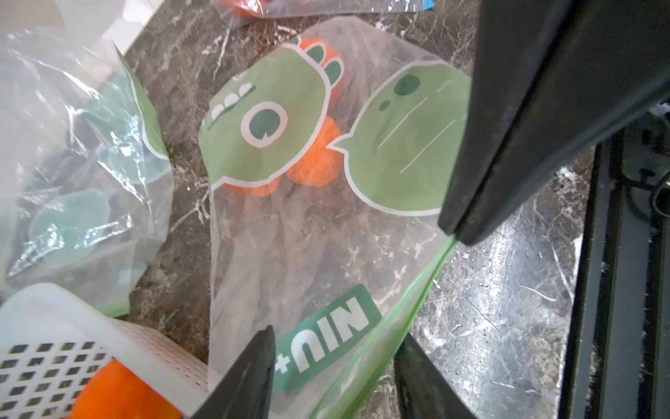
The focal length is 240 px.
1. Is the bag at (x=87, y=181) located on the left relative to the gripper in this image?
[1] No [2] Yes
[2]
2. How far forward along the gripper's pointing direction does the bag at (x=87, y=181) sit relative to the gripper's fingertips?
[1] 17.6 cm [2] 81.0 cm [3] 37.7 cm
[1]
